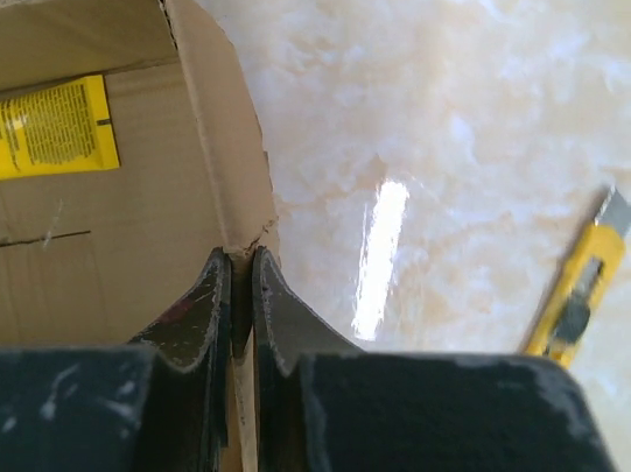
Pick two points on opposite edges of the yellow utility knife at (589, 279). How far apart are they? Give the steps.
Actual span ≈ 2.7 cm
Endpoints: (563, 267), (606, 288)
Span in the image = √((606 - 563)² + (288 - 267)²) = 48 px
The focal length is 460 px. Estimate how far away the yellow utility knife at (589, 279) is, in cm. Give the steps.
Depth = focal length × actual span / span in the image = 460 × 2.7 / 48 = 25.9 cm
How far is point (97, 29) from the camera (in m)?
0.170
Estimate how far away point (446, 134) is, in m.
0.248
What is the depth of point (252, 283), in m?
0.111
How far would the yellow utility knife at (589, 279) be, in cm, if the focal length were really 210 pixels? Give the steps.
Depth = focal length × actual span / span in the image = 210 × 2.7 / 48 = 11.8 cm
